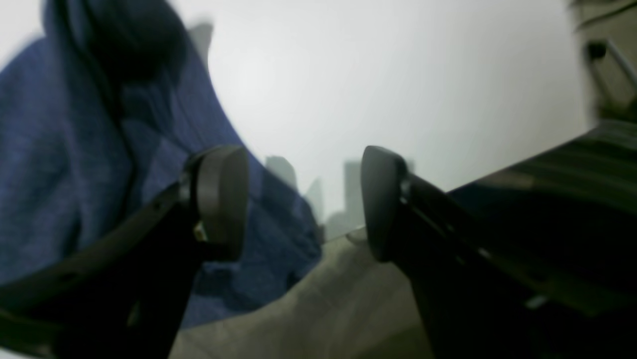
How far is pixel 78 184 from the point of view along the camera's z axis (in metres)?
0.115

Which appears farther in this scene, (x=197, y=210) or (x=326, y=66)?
(x=326, y=66)

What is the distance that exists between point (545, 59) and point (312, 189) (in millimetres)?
161

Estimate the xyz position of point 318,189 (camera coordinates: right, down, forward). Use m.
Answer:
(0.000, 0.006, 0.169)

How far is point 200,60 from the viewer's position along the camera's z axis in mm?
145

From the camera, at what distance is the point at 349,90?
0.516ft

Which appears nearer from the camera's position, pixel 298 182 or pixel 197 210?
pixel 197 210

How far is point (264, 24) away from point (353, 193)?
0.107m

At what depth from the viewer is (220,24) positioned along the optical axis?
0.470ft

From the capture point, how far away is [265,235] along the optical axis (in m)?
0.153

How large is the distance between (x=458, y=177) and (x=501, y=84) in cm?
6.1

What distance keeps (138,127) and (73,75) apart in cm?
4.1

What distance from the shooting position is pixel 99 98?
0.114 meters

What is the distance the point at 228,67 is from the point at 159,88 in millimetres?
38

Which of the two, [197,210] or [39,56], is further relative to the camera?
[39,56]

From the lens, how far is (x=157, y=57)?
136 mm

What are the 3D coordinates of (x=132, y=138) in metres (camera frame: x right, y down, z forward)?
(-0.096, -0.021, 0.140)

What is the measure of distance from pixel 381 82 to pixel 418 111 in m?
0.029

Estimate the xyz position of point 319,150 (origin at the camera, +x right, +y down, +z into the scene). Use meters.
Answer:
(0.000, -0.017, 0.164)

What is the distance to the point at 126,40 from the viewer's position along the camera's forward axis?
118 millimetres

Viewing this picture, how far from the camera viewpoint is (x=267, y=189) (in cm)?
16.1
